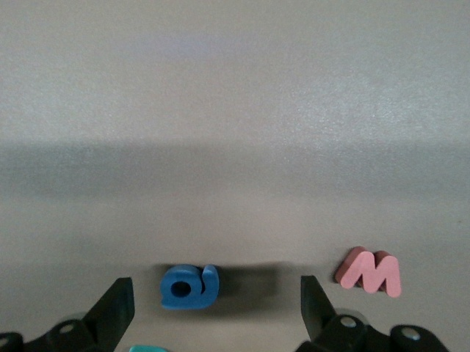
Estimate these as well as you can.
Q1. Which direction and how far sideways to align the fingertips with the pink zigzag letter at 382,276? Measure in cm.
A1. 9.3 cm right

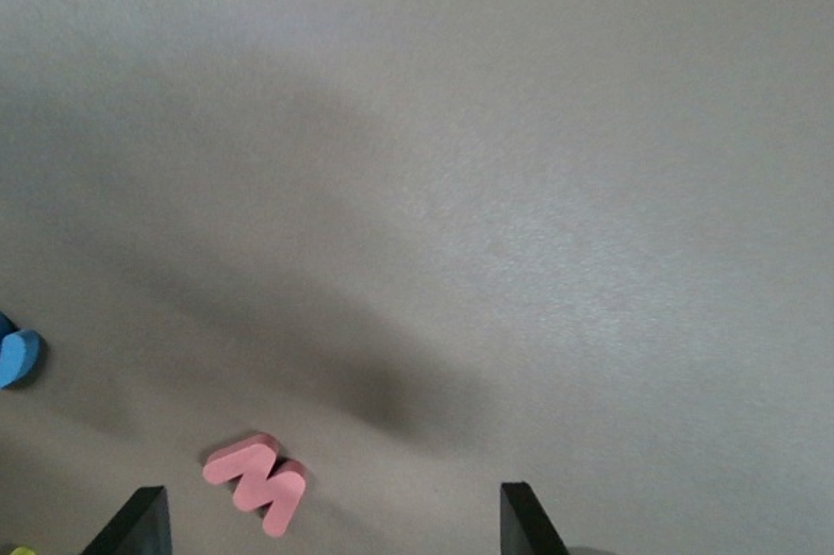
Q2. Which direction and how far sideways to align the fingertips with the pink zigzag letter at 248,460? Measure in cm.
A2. 3.1 cm left

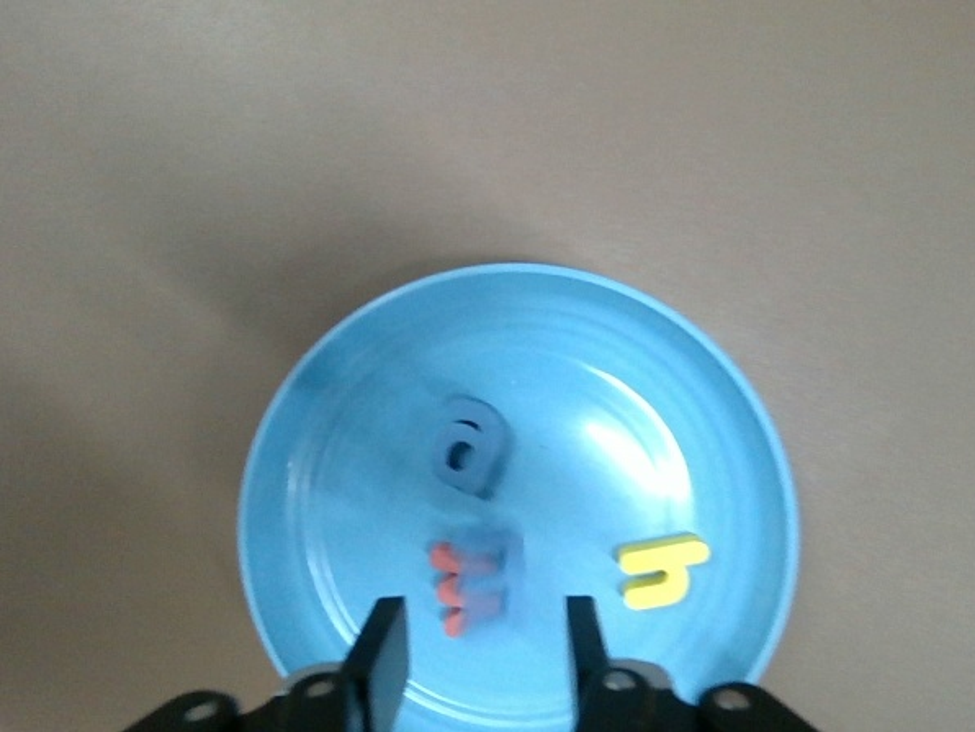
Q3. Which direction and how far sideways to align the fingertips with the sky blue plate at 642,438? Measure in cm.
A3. 5.4 cm right

